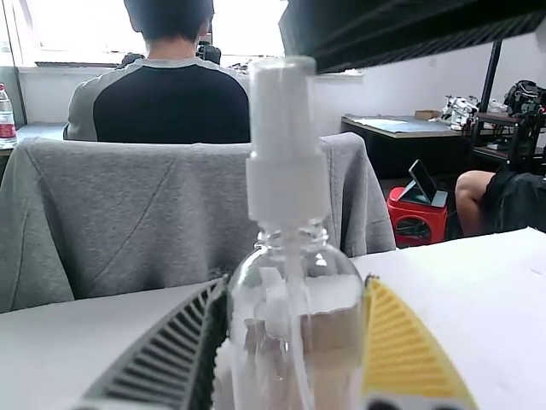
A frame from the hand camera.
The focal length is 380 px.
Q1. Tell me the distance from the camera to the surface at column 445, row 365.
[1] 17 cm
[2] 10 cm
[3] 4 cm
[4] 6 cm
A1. [2] 10 cm

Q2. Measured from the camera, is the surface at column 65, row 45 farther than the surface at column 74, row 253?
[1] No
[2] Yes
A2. [2] Yes

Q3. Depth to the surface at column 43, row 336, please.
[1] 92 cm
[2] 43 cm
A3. [2] 43 cm

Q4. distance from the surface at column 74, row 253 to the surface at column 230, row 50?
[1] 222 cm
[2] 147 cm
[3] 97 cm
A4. [1] 222 cm

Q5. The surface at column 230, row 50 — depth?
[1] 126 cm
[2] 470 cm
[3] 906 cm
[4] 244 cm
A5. [4] 244 cm

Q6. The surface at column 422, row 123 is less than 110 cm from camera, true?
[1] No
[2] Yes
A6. [1] No

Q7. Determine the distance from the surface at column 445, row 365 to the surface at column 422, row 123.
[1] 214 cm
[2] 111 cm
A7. [1] 214 cm

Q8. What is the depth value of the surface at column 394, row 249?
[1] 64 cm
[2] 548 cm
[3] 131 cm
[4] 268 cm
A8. [1] 64 cm

